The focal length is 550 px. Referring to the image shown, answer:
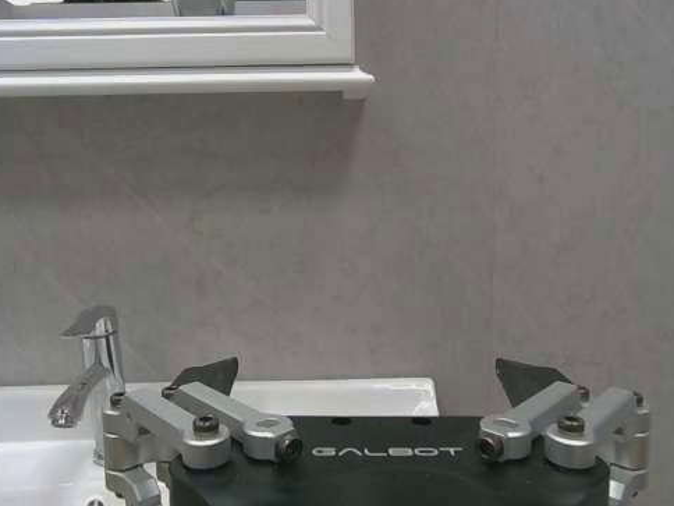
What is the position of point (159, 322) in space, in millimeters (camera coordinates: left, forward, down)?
(231, 710, 90)

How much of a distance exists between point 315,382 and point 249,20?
1.468 feet

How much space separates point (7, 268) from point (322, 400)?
0.437 metres

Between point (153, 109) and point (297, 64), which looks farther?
point (153, 109)

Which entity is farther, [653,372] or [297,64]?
[653,372]

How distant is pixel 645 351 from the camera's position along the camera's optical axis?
724 millimetres

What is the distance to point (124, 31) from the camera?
541mm

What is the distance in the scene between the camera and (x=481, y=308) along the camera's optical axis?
0.713 metres

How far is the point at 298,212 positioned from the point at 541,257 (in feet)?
1.041

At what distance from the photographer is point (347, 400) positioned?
2.311 ft

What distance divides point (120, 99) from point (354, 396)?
47.2 centimetres

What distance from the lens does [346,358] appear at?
722 mm

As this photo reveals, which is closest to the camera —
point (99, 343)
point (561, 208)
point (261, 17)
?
point (261, 17)

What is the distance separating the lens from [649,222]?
2.277 feet

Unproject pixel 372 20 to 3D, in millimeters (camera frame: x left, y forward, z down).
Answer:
(-43, 648, -280)

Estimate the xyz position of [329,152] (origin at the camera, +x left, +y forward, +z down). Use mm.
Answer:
(10, 675, -125)

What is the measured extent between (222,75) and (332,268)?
27.4 cm

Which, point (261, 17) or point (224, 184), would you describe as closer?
point (261, 17)

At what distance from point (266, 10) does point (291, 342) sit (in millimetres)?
401

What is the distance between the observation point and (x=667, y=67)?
661 millimetres

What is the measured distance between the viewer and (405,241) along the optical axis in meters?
0.696

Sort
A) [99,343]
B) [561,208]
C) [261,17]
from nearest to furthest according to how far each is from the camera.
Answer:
[261,17] → [99,343] → [561,208]

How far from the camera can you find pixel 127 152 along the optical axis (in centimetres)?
67.1
